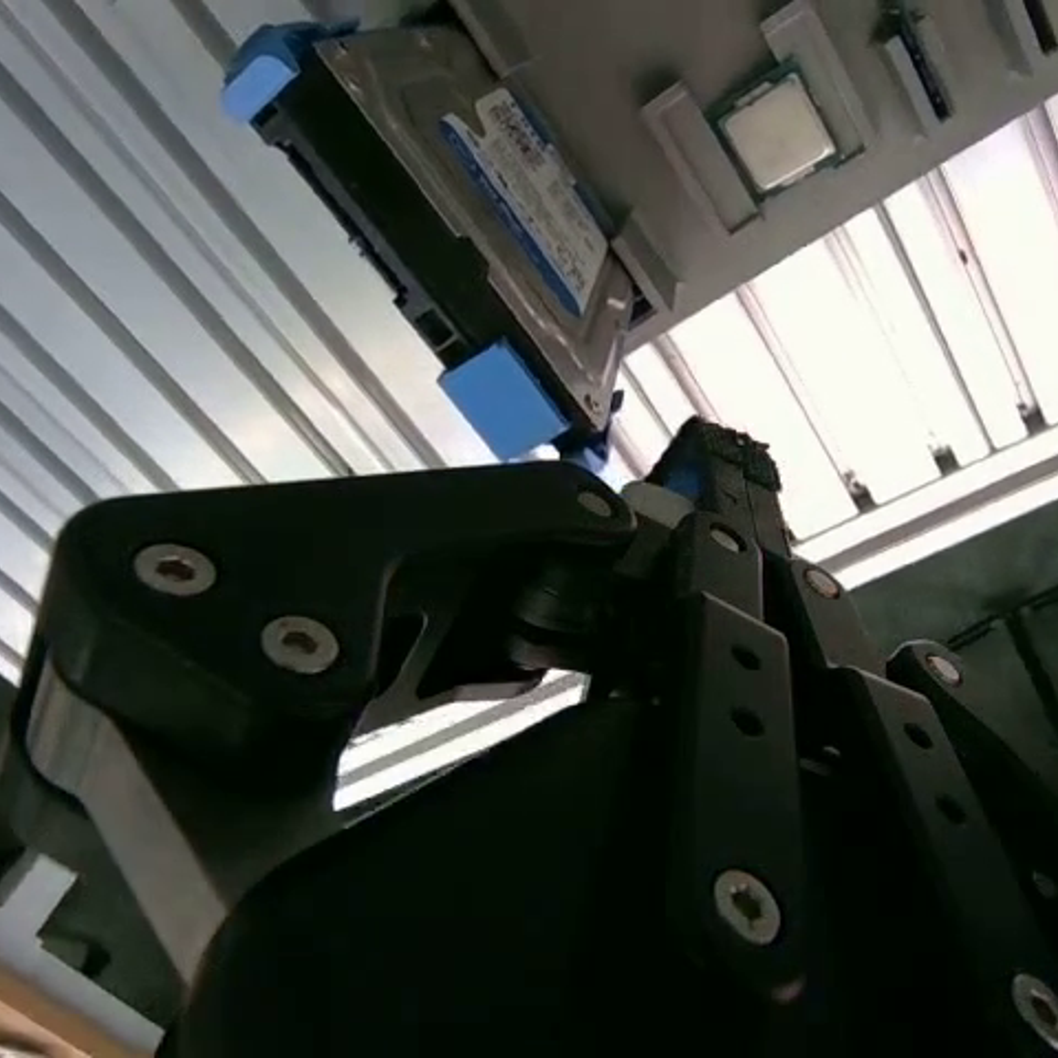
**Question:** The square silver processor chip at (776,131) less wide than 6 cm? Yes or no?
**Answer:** yes

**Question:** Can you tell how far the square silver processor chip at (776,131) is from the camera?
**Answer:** roughly 30.3 cm

